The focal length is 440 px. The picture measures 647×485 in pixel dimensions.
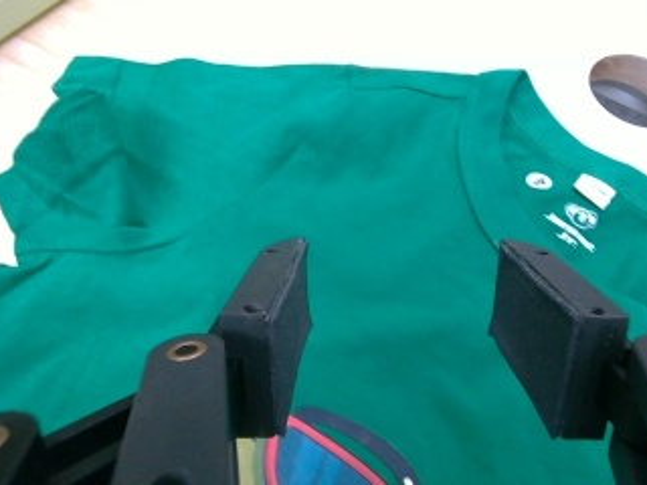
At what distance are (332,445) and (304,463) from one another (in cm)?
1.0

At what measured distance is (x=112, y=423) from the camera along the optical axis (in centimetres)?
6.6

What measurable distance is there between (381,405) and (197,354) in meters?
0.092

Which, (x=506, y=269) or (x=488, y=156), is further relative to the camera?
(x=488, y=156)

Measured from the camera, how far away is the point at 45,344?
6.11 inches

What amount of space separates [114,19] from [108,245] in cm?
13.5

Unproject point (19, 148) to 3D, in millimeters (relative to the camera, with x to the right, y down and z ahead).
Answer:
(-107, -33, 164)

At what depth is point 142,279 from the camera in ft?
0.534

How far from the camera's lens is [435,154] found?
0.612 ft

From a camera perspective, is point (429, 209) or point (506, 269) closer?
point (506, 269)

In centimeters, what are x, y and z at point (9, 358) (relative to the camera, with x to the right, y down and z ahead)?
(-10.3, 3.8, 15.3)

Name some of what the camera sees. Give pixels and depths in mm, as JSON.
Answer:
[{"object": "collar", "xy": [500, 152], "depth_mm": 185}, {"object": "sleeve", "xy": [73, 190], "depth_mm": 167}]

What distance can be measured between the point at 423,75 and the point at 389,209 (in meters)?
0.076

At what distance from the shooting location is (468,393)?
0.469 feet

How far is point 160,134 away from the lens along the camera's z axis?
7.62 inches

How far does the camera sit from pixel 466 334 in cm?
15.1

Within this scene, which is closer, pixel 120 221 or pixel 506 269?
pixel 506 269

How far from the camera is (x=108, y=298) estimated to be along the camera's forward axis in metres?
0.161
